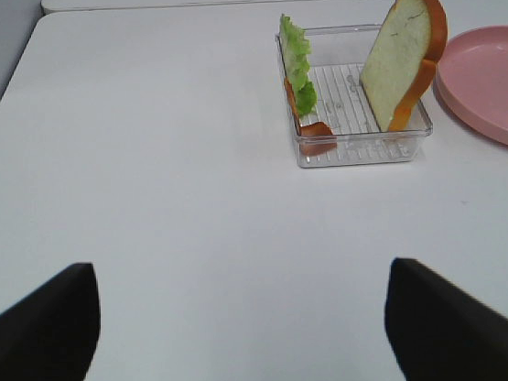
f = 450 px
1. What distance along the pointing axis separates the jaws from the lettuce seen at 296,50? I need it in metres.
Around 0.394 metres.
